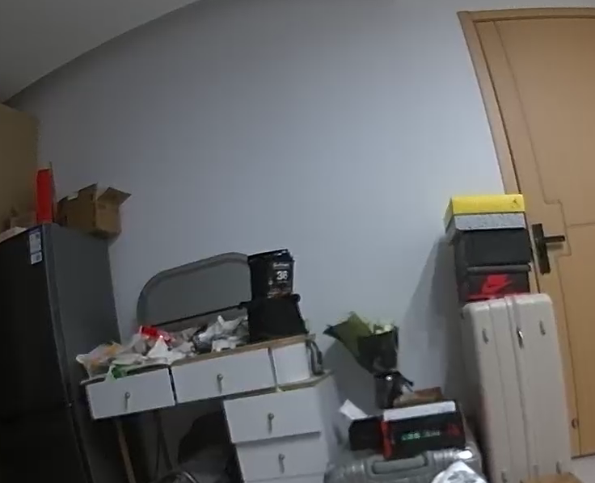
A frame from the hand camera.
estimated 3D distance, the point at (453, 143) to the point at (321, 108) (m): 0.56
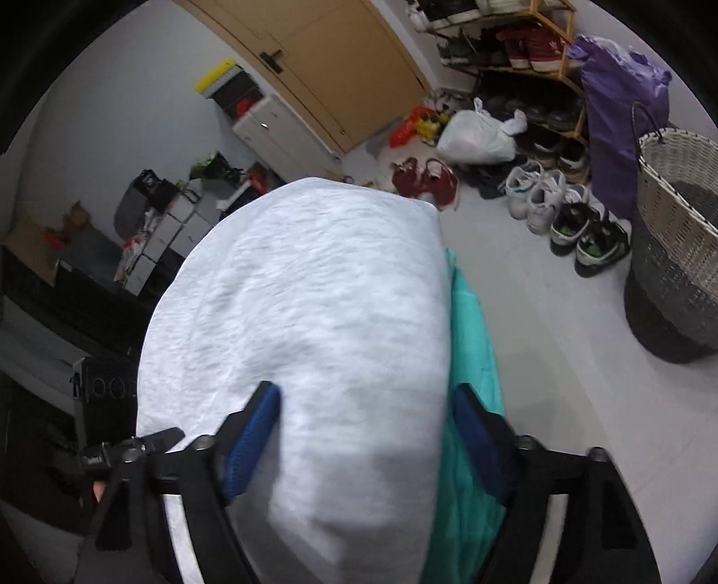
estimated 3D distance, the point at (208, 103) to the point at (239, 124) (m): 0.57
